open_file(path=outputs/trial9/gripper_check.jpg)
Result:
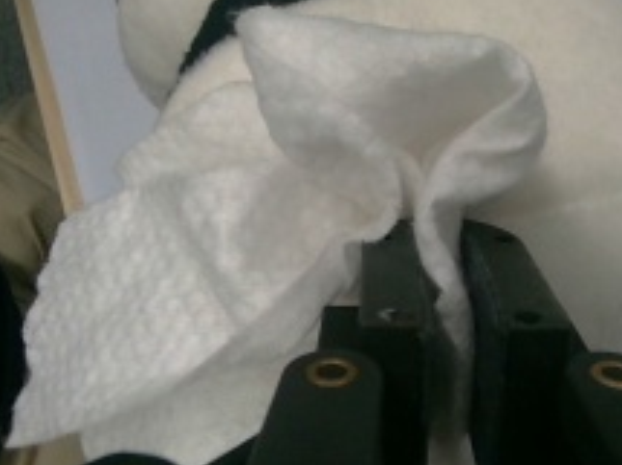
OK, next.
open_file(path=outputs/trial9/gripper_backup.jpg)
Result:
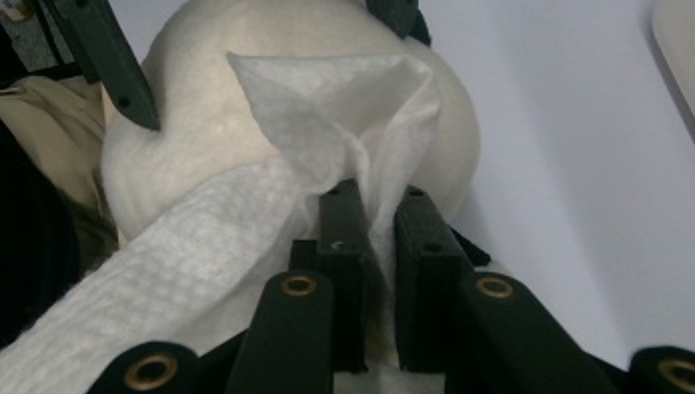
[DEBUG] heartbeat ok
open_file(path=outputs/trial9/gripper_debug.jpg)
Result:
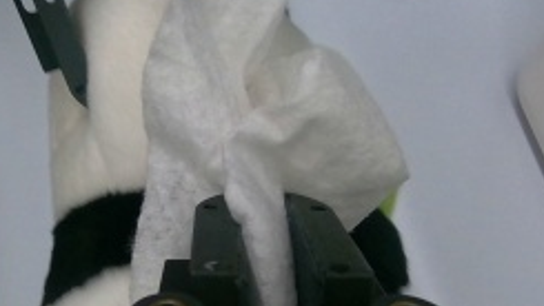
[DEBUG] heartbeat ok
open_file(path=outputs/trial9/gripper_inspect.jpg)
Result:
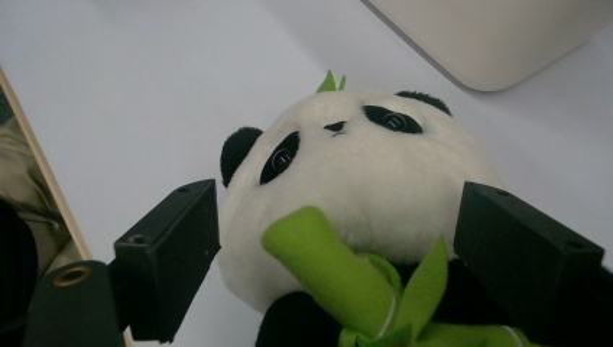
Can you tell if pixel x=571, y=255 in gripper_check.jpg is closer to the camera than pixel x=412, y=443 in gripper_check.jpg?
no
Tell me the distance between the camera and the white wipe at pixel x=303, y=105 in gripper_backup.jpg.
I'd estimate 0.118 metres.
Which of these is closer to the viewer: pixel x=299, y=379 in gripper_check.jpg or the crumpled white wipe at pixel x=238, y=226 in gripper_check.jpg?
Looks like pixel x=299, y=379 in gripper_check.jpg.
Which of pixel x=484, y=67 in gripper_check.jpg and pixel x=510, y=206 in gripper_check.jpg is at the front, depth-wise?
Pixel x=484, y=67 in gripper_check.jpg is closer.
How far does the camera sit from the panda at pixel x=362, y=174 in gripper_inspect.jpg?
0.117 metres.
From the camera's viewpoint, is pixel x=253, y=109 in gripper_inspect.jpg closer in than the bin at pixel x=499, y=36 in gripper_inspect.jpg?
no
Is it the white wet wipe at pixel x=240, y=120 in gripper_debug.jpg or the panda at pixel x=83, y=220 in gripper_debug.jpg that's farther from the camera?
The panda, by depth.
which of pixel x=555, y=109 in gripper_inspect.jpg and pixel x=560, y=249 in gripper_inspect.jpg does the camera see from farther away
It would be pixel x=555, y=109 in gripper_inspect.jpg.
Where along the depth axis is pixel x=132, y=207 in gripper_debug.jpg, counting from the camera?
Roughly 0.128 metres from the viewpoint.
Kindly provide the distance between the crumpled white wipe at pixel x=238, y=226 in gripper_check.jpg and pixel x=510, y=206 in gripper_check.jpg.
About 0.051 metres.
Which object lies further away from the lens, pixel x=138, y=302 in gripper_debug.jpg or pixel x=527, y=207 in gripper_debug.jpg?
That would be pixel x=527, y=207 in gripper_debug.jpg.
